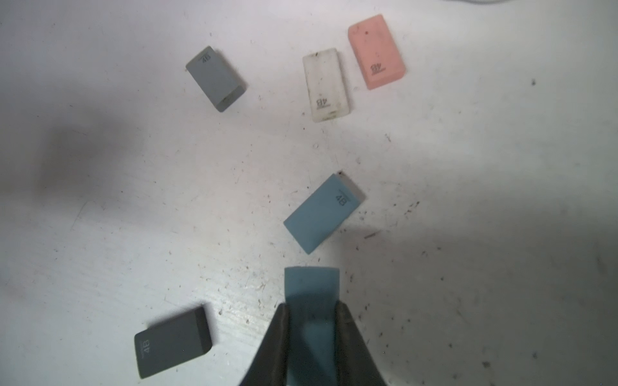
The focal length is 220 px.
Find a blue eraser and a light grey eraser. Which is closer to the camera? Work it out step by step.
Blue eraser: pixel (323, 214), depth ~ 13.4 cm
Light grey eraser: pixel (215, 78), depth ~ 16.2 cm
Comparison: 13.4 < 16.2
Closer: blue eraser
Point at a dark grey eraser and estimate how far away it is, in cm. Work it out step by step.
Position in the image: (173, 341)
Edge pixels: (136, 355), (208, 326)
Size in the image = sqrt((208 - 136)**2 + (355 - 326)**2) = 78 px
Real size ~ 4.6 cm
Depth = focal length * real size / size in the image = 220 * 4.6 / 78 = 13.0 cm
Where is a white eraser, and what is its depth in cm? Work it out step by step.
Position in the image: (325, 84)
Edge pixels: (318, 51), (332, 119)
Size in the image = sqrt((332 - 318)**2 + (119 - 51)**2) = 69 px
Real size ~ 4.7 cm
Depth = focal length * real size / size in the image = 220 * 4.7 / 69 = 15.0 cm
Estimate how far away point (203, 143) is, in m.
0.165
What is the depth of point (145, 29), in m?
0.192
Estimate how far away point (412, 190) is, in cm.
13.8
